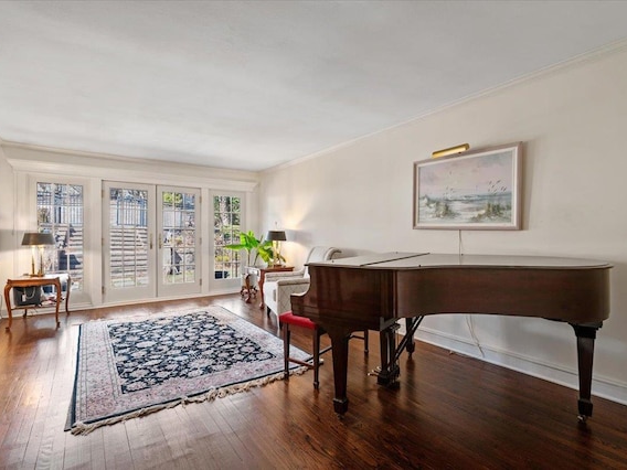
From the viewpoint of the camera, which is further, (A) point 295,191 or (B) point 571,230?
(A) point 295,191

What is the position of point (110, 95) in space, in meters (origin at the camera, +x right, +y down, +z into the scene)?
(-1.83, -1.26, 3.02)

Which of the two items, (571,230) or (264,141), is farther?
(264,141)

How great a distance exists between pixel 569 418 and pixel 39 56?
4.30 metres

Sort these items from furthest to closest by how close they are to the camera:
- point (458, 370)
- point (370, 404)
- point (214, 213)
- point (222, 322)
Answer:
point (214, 213)
point (222, 322)
point (458, 370)
point (370, 404)

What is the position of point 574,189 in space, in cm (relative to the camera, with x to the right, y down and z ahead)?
(195, -34, 263)

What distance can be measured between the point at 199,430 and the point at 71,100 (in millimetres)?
3115

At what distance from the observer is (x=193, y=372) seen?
2800 millimetres

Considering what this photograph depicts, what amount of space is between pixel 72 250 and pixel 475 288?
5509 mm

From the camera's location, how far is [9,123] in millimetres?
3768

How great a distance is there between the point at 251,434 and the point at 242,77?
101 inches

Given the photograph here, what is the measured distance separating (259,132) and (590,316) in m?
3.58

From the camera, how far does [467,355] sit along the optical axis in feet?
10.7

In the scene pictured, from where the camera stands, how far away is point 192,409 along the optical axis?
2247mm

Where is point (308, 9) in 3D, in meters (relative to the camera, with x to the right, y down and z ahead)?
(-0.03, -1.27, 1.93)

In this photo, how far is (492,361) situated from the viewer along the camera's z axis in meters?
3.09

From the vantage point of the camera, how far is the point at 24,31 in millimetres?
2071

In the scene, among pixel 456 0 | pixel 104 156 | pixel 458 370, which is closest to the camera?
pixel 456 0

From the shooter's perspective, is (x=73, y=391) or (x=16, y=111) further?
(x=16, y=111)

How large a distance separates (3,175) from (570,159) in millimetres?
6423

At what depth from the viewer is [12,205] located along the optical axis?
4626mm

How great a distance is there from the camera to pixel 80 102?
10.4ft

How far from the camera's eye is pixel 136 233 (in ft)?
18.3
